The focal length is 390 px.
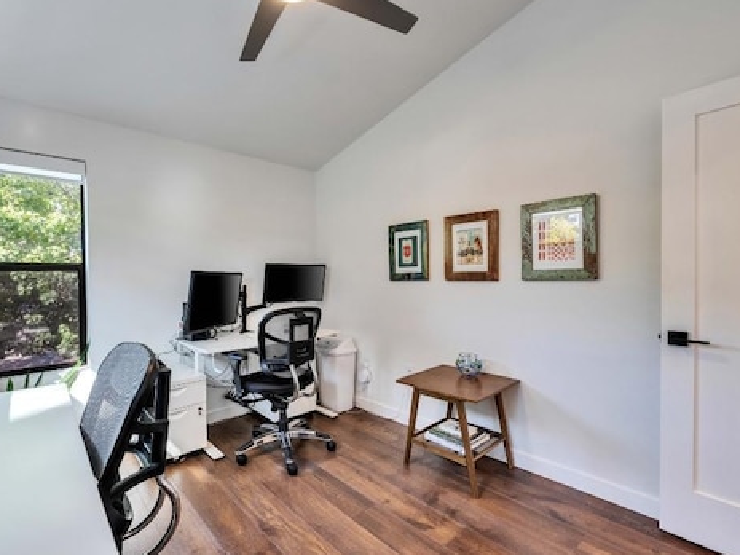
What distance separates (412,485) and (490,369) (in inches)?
35.6

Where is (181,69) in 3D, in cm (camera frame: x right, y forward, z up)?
(-117, 231, 127)

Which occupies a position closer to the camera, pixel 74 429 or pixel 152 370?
pixel 152 370

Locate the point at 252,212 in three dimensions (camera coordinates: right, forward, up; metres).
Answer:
(-1.08, 3.42, 0.58)

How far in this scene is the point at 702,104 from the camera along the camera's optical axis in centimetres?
184

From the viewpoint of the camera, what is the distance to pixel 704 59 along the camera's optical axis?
6.42 ft

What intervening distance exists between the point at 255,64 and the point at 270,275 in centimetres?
163

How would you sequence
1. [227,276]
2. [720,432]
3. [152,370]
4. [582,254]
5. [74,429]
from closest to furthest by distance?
1. [152,370]
2. [74,429]
3. [720,432]
4. [582,254]
5. [227,276]

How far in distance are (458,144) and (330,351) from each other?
195 cm

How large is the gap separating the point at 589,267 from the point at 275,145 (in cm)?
256

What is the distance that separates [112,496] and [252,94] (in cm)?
254

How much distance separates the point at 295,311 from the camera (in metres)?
2.51

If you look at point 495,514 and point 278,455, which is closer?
point 495,514

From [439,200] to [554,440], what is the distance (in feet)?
5.71

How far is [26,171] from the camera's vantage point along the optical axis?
232 cm

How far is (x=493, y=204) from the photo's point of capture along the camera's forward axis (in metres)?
2.63

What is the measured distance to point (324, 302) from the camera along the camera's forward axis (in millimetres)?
3858

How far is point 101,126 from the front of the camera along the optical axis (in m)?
2.57

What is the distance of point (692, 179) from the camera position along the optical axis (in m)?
1.86

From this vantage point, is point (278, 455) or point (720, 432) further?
point (278, 455)

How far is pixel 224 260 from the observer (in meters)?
3.23

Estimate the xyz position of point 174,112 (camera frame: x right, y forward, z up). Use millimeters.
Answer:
(-1397, 2650, 1163)

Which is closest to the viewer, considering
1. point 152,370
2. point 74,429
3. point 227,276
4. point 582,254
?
point 152,370
